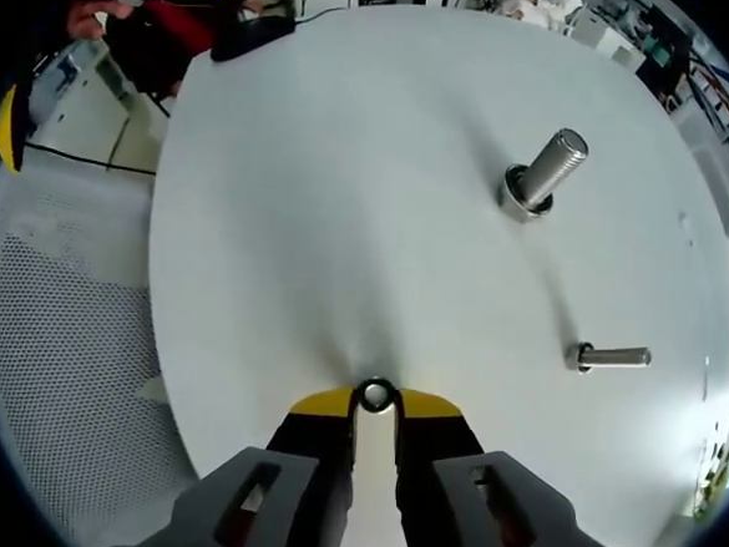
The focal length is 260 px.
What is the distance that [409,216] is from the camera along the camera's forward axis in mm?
143

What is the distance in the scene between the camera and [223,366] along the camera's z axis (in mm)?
125

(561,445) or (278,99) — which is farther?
(278,99)

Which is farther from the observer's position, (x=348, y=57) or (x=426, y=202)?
(x=348, y=57)

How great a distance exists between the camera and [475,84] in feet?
0.581

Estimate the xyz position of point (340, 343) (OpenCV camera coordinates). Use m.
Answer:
(-0.012, 0.034, 0.127)

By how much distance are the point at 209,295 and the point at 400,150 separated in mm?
147

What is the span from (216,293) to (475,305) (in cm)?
14.4

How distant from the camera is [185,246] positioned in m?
0.143

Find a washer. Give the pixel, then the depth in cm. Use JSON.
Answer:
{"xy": [375, 396], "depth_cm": 11.9}

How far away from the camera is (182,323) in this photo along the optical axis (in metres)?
0.131

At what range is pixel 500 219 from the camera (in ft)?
0.466

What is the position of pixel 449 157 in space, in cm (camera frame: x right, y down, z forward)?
(5.5, -7.5, 15.4)

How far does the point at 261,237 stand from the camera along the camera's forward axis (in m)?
0.142

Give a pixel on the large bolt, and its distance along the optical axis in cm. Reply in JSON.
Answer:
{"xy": [543, 172], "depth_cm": 10.3}

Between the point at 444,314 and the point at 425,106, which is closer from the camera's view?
the point at 444,314

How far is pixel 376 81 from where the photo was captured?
17.6 centimetres

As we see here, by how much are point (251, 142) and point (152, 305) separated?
13.3 cm

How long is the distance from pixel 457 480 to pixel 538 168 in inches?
5.35

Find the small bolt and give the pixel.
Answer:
(611, 358)
